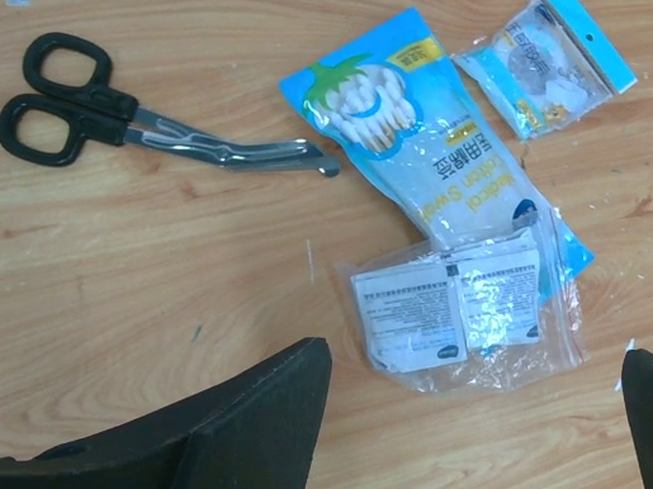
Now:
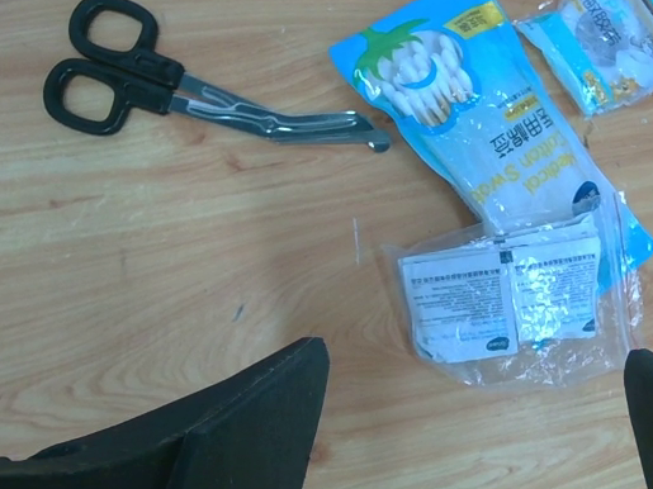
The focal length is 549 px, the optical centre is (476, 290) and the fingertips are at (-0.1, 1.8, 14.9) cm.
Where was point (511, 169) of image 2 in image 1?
[453, 189]
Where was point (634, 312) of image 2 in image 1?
[574, 318]
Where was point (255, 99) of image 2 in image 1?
[208, 130]
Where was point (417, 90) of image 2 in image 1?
[364, 119]
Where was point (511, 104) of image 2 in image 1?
[452, 130]
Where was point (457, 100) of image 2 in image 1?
[401, 127]
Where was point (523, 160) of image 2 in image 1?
[464, 181]
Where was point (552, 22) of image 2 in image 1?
[486, 55]
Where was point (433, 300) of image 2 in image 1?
[385, 314]
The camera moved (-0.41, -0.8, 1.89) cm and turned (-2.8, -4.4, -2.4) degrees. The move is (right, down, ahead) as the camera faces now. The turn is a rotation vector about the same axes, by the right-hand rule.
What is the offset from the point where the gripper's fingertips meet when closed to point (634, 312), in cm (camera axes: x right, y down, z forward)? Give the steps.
Match in image 1: (574, 318)
Lens distortion: small
Corrected for the turn = (574, 318) rotated by (2.8, 4.4, 2.4) degrees = (617, 296)
Disparity in x = 617 - 634 = -17 px
Pixels from centre = 617 - 476 = 141 px
Depth = (focal length * move right - pixels from centre * move ahead) / disparity = (549 * (-0.41) - 141 * 1.89) / (-17) = (-225.09 - 266.49) / (-17) = -491.58 / (-17) = 28.9 cm
Right of the camera = (x - centre x) * depth / focal length = (634 - 476) * 28.9 / 549 = 8.3 cm
Down from the camera = (y - centre y) * depth / focal length = (312 - 290) * 28.9 / 549 = 1.2 cm
From the fingertips = (right, down, depth) - fingertips = (8.3, 1.2, 28.9) - (-0.1, 1.8, 14.9) = (8.4, -0.6, 14.0) cm
Between the fingers? no
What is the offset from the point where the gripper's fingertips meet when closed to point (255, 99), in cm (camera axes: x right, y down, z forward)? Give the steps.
Match in image 1: (208, 130)
Lens distortion: small
Corrected for the turn = (208, 130) rotated by (2.8, 4.4, 2.4) degrees = (262, 96)
Disparity in x = 262 - 255 = 7 px, too small to triangulate
Estimated depth ≈ 25.7 cm
Right of the camera ≈ -10.4 cm
Down from the camera ≈ -9.1 cm
From the fingertips = (right, down, depth) - fingertips = (-10.4, -9.1, 25.7) - (-0.1, 1.8, 14.9) = (-10.3, -10.9, 10.8) cm
Between the fingers? no
